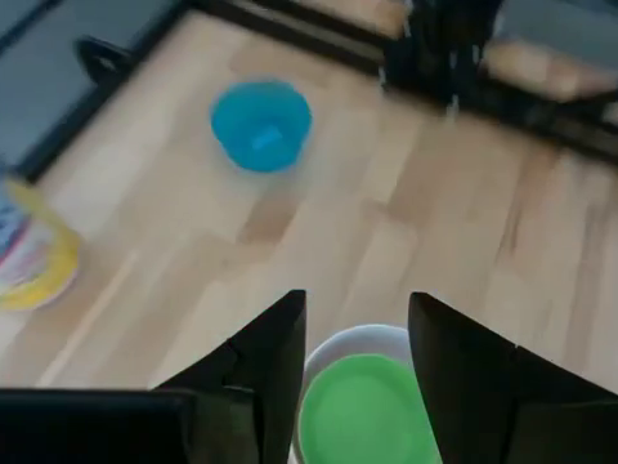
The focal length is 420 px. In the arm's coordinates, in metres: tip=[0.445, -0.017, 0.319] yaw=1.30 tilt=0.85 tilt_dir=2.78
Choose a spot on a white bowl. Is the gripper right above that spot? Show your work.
White bowl: at (375, 339)
Where the gripper would land: (294, 419)
Gap right in the image: about 0.066 m
Gap up in the image: about 0.060 m
Image right, in the arm's axes = (cos(yaw), sin(yaw)) = (cos(1.30), sin(1.30)) = (0.267, 0.964)
Image up, in the arm's axes = (-sin(yaw), cos(yaw)) = (-0.964, 0.267)
Move = gap right * image right + gap up * image up = 0.066 * (0.267, 0.964) + 0.060 * (-0.964, 0.267) = (-0.040, 0.080) m
New position = tip + move = (0.445, -0.017) + (-0.040, 0.080) = (0.405, 0.063) m
Distance to move = sqrt((-0.040)^2 + 0.080^2) = 0.089 m
Lined up (within 0.02 m)? 0.089 >= 0.02, so no
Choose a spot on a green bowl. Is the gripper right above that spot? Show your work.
Green bowl: at (363, 419)
Where the gripper would land: (294, 419)
Gap right in the image: about 0.060 m
Gap up in the image: about -0.003 m
Image right, in the arm's axes = (cos(yaw), sin(yaw)) = (cos(1.30), sin(1.30)) = (0.267, 0.964)
Image up, in the arm's axes = (-sin(yaw), cos(yaw)) = (-0.964, 0.267)
Move = gap right * image right + gap up * image up = 0.060 * (0.267, 0.964) + (-0.003) * (-0.964, 0.267) = (0.019, 0.057) m
New position = tip + move = (0.445, -0.017) + (0.019, 0.057) = (0.464, 0.040) m
Distance to move = sqrt(0.019^2 + 0.057^2) = 0.060 m
Lined up (within 0.02 m)? 0.060 >= 0.02, so no
